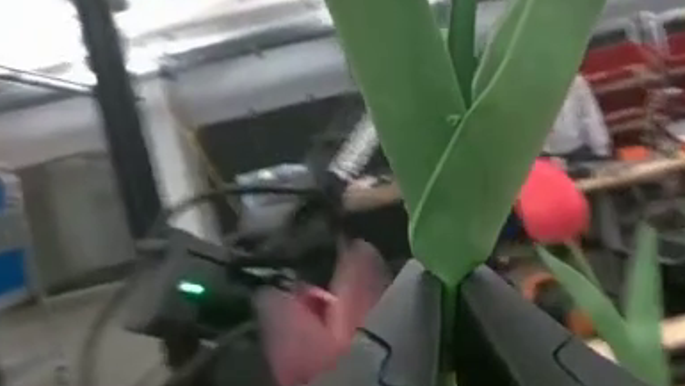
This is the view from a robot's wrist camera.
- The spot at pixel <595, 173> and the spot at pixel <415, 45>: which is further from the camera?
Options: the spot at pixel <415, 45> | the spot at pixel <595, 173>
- the spot at pixel <595, 173>
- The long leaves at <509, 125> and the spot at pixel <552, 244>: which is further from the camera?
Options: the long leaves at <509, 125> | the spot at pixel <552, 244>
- the spot at pixel <552, 244>
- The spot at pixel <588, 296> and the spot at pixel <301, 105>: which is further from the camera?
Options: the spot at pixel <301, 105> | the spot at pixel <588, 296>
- the spot at pixel <301, 105>
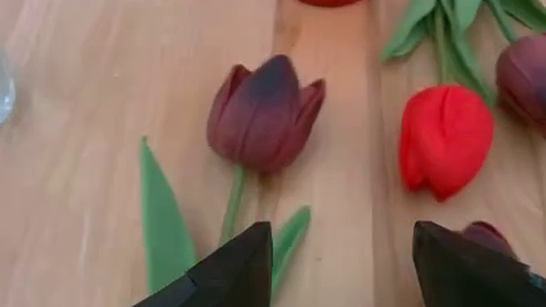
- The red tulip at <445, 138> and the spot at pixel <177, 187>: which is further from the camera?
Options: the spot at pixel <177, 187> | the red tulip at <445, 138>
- the spot at pixel <177, 187>
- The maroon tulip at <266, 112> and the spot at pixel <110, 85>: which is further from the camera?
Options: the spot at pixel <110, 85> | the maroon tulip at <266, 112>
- the spot at pixel <110, 85>
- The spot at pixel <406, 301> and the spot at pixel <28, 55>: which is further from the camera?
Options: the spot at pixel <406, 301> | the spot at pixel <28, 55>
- the spot at pixel <28, 55>
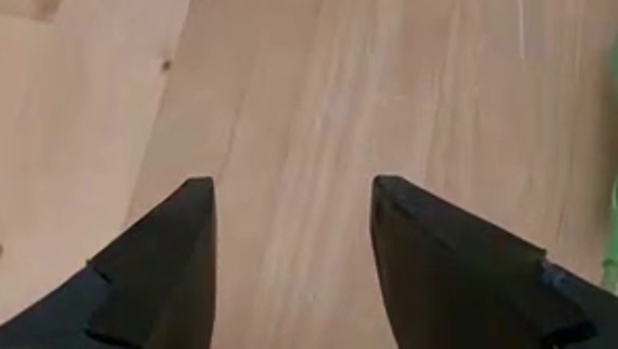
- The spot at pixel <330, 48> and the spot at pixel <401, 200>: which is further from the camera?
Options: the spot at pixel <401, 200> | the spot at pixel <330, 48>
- the spot at pixel <330, 48>
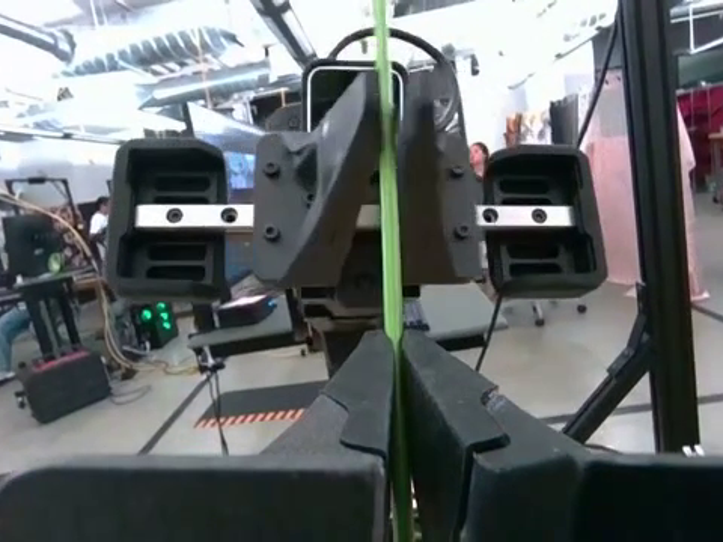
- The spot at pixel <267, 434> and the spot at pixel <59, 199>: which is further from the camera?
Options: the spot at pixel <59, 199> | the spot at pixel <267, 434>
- the spot at pixel <59, 199>
